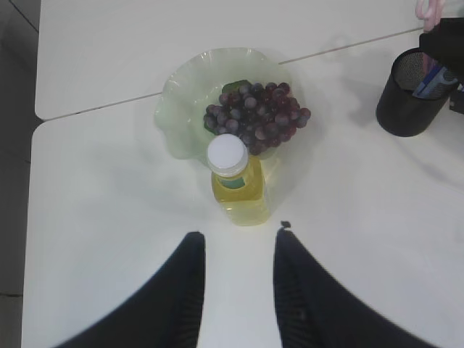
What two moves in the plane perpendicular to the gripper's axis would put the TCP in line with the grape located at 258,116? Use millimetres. 32 millimetres right, then 47 millimetres down
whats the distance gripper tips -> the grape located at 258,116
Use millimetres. 409 millimetres
